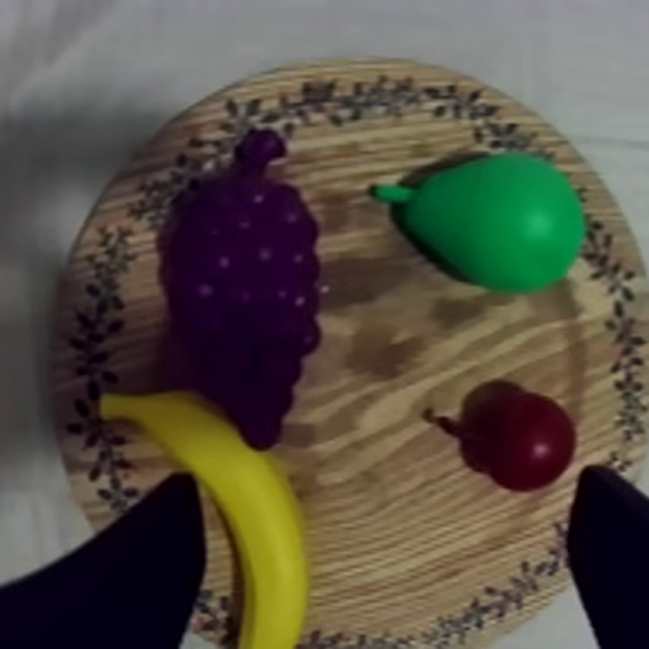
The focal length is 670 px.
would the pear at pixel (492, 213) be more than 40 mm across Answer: yes
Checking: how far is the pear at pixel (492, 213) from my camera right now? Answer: 294 mm
